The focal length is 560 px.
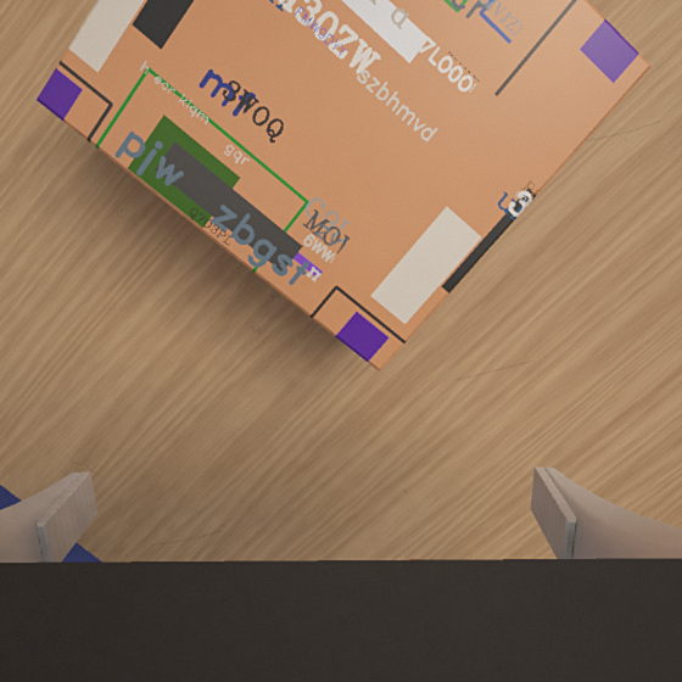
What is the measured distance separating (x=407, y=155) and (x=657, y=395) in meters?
0.126

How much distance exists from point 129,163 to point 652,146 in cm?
14.9

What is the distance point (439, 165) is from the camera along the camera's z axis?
0.425 ft

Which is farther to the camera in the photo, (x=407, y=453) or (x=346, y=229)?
(x=407, y=453)

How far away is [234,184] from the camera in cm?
13.1

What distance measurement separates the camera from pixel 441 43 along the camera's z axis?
0.402 ft

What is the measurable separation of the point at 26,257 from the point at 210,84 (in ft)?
0.308

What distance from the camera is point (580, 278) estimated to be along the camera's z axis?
0.587ft

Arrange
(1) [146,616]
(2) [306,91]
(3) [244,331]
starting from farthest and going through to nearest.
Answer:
(3) [244,331], (2) [306,91], (1) [146,616]

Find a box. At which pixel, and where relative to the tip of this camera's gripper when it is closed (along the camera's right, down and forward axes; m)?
(346, 133), offset (0.008, -0.081, 0.003)

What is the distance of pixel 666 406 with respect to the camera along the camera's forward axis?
19.1 centimetres

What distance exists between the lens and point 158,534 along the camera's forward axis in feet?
0.675

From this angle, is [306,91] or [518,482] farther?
[518,482]

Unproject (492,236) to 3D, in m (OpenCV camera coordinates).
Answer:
(0.036, -0.025, 0.134)

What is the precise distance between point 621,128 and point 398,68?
0.083 meters

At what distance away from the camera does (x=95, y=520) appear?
204 mm

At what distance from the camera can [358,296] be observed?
0.138 metres

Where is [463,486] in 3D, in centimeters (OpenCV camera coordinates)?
(4.4, 5.2, 20.0)
